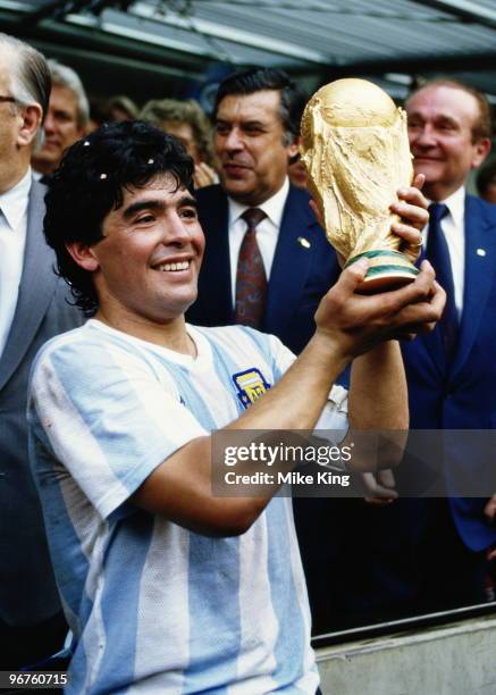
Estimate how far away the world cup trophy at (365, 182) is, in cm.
182.0
